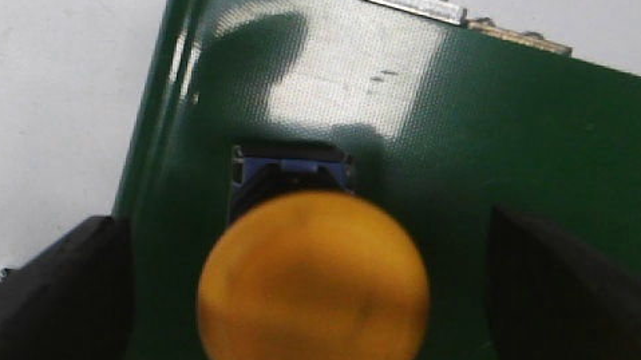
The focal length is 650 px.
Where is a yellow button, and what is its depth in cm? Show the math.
Pixel: (311, 301)
Endpoints: (197, 304), (428, 304)
Size in the image = 428 - 197 = 231 px
Real size ≈ 3.9 cm
Depth = focal length * real size / size in the image = 650 * 3.9 / 231 = 11.0 cm
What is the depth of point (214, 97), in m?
0.172
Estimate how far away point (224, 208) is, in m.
0.175
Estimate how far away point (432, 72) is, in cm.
17.7
